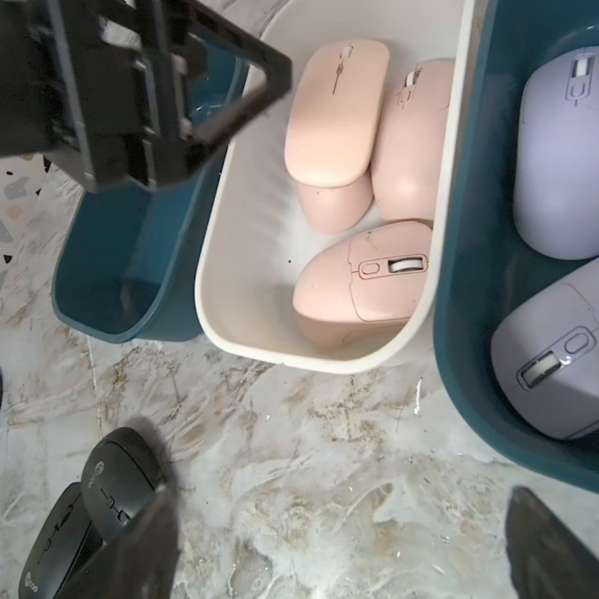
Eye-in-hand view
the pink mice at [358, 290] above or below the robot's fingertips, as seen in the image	Above
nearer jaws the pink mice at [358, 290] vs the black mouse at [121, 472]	The pink mice
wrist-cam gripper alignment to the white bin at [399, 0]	Right 1.4 inches; up 4.6 inches
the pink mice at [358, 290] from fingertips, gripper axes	Right 0.3 inches; down 1.0 inches; forward 5.8 inches
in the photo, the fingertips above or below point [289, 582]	Above
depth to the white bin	11.2 inches
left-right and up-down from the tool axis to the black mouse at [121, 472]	Left 6.6 inches; down 6.9 inches
